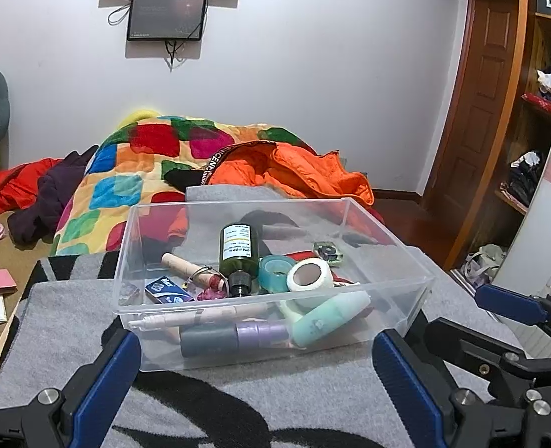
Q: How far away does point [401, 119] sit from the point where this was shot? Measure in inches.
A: 83.9
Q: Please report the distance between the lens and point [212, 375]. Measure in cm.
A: 21.3
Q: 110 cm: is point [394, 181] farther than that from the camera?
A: Yep.
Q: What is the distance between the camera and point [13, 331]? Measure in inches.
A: 8.2
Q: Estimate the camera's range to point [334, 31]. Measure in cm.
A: 164.3
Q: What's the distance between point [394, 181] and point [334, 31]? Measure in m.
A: 1.328
